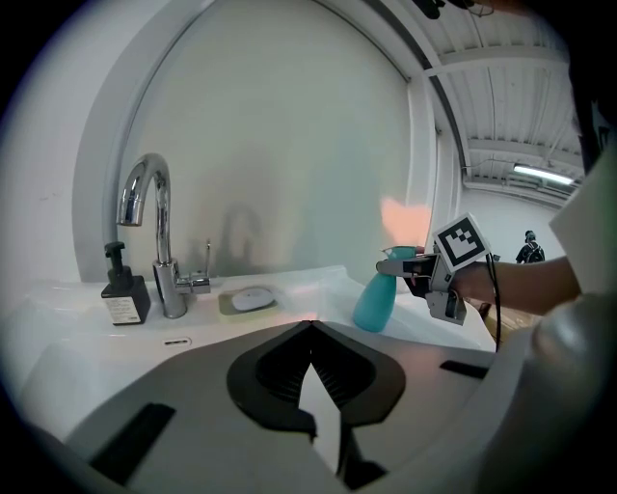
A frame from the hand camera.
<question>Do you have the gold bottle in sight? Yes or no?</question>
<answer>no</answer>
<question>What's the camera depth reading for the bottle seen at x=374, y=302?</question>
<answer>about 28 cm</answer>
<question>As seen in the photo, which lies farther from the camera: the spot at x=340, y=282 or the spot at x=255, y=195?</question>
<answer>the spot at x=340, y=282</answer>
